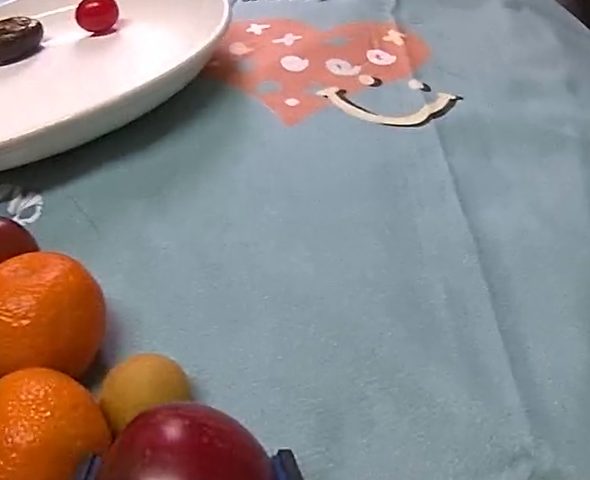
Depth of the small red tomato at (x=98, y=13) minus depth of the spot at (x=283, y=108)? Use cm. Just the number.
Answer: 5.7
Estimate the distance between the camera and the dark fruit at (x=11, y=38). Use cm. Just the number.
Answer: 31.5
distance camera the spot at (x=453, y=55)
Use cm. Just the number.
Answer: 32.0
